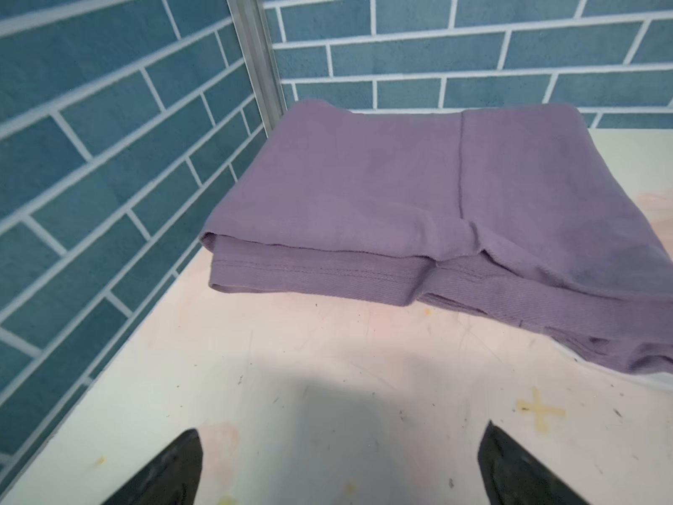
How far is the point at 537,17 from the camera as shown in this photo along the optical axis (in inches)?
11.57

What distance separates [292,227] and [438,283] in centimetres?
11.2

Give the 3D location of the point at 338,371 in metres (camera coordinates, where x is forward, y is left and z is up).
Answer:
(0.179, -0.001, -0.072)

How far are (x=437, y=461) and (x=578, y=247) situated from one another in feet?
0.52

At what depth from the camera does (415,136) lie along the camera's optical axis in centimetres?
30.1

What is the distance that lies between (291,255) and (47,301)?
0.19 metres

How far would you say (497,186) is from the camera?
0.24 metres

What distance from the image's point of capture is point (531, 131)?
27.4 centimetres

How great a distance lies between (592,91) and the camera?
0.32 m

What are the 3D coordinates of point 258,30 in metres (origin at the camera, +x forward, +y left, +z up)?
(0.373, 0.098, 0.262)

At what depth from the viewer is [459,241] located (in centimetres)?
18.6

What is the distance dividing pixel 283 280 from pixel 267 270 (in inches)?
0.57

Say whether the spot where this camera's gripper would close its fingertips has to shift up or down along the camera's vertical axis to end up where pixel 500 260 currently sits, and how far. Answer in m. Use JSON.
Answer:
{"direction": "up", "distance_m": 0.050}

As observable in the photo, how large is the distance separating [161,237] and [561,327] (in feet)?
1.17

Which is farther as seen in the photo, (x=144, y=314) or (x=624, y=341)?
(x=144, y=314)

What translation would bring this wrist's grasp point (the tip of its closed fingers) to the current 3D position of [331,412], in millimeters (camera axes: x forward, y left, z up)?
(71, 5, -34)

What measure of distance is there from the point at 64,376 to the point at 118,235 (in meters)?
0.12

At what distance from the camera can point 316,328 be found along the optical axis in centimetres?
20.3

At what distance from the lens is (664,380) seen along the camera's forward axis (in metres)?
0.15

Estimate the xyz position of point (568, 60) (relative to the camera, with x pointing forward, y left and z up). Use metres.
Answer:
(0.305, -0.247, 0.190)

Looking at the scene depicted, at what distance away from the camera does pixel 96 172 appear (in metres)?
0.24

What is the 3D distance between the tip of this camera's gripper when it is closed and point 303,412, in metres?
0.08

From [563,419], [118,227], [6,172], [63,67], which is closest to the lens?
[563,419]

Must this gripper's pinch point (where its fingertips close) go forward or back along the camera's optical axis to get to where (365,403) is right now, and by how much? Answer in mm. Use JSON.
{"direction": "forward", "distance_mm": 72}

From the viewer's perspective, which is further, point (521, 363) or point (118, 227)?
point (118, 227)

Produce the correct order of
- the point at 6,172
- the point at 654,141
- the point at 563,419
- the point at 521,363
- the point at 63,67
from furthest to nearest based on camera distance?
the point at 654,141, the point at 63,67, the point at 6,172, the point at 521,363, the point at 563,419

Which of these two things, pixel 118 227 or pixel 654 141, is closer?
pixel 118 227
